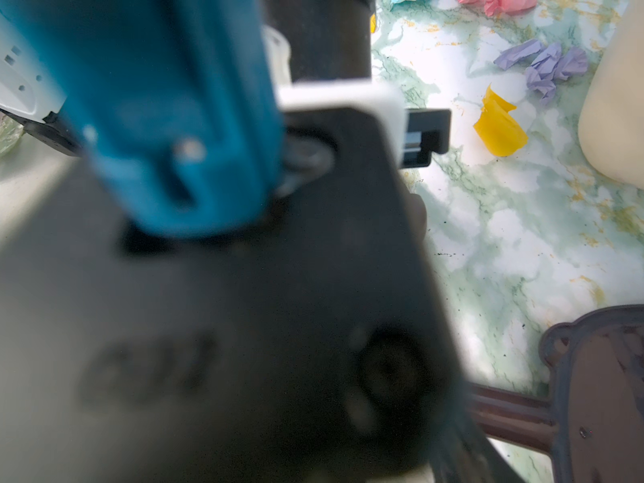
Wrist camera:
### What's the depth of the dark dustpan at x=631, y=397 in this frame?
15.9 cm

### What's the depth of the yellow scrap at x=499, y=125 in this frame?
21.5 cm

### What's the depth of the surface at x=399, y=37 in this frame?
32.6 cm

